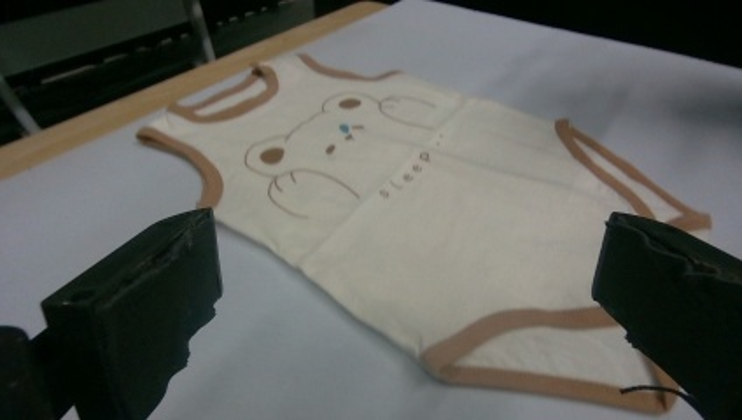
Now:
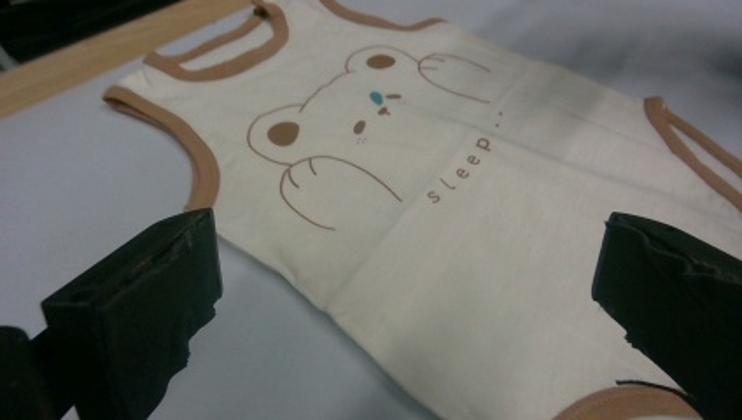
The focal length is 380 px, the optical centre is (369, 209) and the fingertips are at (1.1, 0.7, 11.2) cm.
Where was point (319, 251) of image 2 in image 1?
[295, 231]
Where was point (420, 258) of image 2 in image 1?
[371, 233]
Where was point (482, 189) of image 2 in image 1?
[421, 187]
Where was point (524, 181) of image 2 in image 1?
[454, 180]
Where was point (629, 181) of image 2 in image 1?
[537, 177]
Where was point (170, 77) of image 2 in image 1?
[187, 120]
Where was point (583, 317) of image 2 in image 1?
[492, 269]
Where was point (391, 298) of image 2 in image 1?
[347, 259]
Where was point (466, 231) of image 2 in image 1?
[407, 215]
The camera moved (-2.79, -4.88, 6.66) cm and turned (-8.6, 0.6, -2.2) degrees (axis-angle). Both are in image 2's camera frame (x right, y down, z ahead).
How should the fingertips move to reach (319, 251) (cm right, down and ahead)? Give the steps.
In image 1: (295, 231)
Lens distortion: small
Without the rotation = (295, 231) rotated by (8.6, -0.6, 2.2) degrees = (291, 171)
Shift in y = 171 - 251 = -80 px
Pixels from centre = 171 - 209 = -38 px
Depth = (focal length × move down - pixels from centre × move ahead) / shift = (380 × (-4.88) - (-38) × 6.66) / (-80) = (-1854.4 - (-253.08)) / (-80) = -1601.32 / (-80) = 20.0 cm
Right of the camera = (x - centre x) × depth / focal length = (319 - 369) × 20.0 / 380 = -2.6 cm
Down from the camera = (y - centre y) × depth / focal length = (251 - 209) × 20.0 / 380 = 2.2 cm
Offset = (right, down, depth) - fingertips = (-2.6, 2.2, 20.0) - (1.1, 0.7, 11.2) = (-3.7, 1.5, 8.8) cm
If I closed now, would that point be between the fingertips? no
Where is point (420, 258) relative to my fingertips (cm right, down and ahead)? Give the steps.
In image 1: (371, 233)
Lens distortion: small
Without the rotation = (371, 233) rotated by (8.6, -0.6, 2.2) degrees = (367, 176)
Shift in y = 176 - 258 = -82 px
Pixels from centre = 176 - 209 = -33 px
Depth = (focal length × move down - pixels from centre × move ahead) / shift = (380 × (-4.88) - (-33) × 6.66) / (-82) = (-1854.4 - (-219.78)) / (-82) = -1634.62 / (-82) = 19.9 cm
Right of the camera = (x - centre x) × depth / focal length = (420 - 369) × 19.9 / 380 = 2.7 cm
Down from the camera = (y - centre y) × depth / focal length = (258 - 209) × 19.9 / 380 = 2.6 cm
Offset = (right, down, depth) - fingertips = (2.7, 2.6, 19.9) - (1.1, 0.7, 11.2) = (1.6, 1.9, 8.7) cm
If I closed now, would that point be between the fingertips? no
